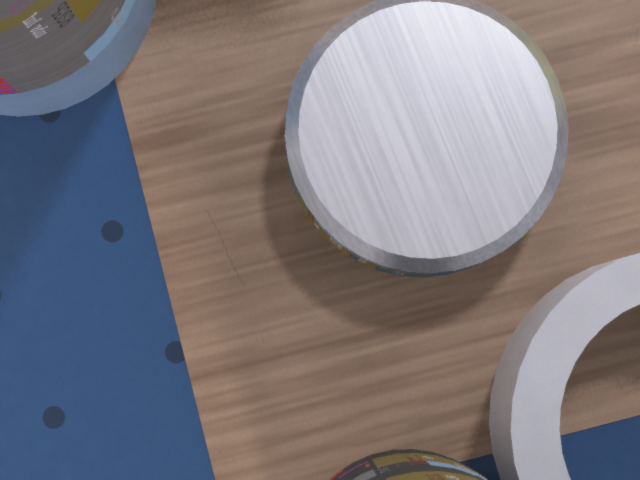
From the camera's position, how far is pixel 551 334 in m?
0.428

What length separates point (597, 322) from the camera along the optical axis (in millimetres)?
429

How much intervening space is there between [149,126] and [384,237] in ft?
0.293

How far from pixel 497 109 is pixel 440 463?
0.107 m

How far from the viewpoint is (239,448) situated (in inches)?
18.59

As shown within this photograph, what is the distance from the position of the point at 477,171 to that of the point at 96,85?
12.3 centimetres

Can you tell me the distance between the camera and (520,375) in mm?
427

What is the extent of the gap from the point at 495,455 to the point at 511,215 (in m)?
0.078

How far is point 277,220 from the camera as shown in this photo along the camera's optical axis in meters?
0.478

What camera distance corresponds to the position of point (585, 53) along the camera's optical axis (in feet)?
1.586

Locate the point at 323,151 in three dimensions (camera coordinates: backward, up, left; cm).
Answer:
(-44.4, 2.6, -0.1)

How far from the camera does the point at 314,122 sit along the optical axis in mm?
445

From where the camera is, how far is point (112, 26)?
431 millimetres

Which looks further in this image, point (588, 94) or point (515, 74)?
point (588, 94)

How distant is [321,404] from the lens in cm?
47.4

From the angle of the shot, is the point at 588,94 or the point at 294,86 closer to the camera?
the point at 294,86

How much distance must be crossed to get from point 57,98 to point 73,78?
0.057 ft

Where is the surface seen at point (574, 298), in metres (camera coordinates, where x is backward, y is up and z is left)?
(-0.429, -0.017, -0.073)

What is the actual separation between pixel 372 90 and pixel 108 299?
10.8 centimetres

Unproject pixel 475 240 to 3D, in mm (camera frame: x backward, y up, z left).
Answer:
(-443, 0, -46)
